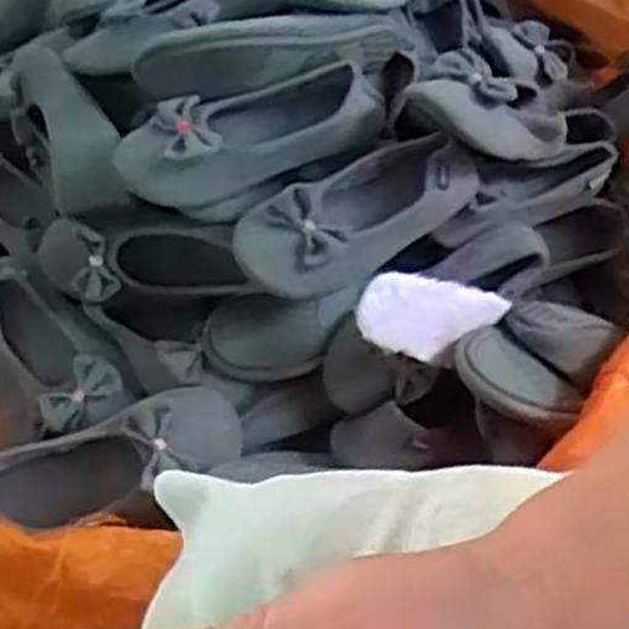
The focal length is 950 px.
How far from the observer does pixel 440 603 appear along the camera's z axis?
0.285 m

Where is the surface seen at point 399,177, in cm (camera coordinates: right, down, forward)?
(7.9, -12.8, 88.1)

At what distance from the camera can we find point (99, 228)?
33.62 inches

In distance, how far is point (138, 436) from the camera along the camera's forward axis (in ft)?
2.618

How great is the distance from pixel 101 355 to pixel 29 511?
15.2 centimetres

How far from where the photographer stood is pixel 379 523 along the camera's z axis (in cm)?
45.3

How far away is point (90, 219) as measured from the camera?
85.5cm

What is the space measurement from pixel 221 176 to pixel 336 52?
0.158 metres

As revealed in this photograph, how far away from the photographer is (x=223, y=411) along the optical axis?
820 millimetres

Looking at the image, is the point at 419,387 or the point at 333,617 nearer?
the point at 333,617

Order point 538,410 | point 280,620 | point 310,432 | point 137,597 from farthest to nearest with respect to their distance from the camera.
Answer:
point 310,432, point 538,410, point 137,597, point 280,620

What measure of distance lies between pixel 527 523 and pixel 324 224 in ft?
1.657

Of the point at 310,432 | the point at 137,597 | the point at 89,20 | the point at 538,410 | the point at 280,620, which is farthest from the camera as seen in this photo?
the point at 89,20

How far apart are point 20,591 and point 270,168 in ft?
1.285

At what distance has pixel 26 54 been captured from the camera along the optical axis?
91.2cm

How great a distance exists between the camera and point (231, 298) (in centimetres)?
86.8

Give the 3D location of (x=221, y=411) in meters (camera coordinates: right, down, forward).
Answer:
(-0.080, 0.083, 0.820)

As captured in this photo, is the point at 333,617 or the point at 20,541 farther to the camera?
the point at 20,541

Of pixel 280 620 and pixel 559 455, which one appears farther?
pixel 559 455

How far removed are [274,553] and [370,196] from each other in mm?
498

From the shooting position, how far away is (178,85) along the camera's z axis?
0.810 m

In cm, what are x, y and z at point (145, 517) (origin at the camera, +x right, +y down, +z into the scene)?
(-14.0, 16.7, 79.4)

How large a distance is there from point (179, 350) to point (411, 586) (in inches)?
23.52
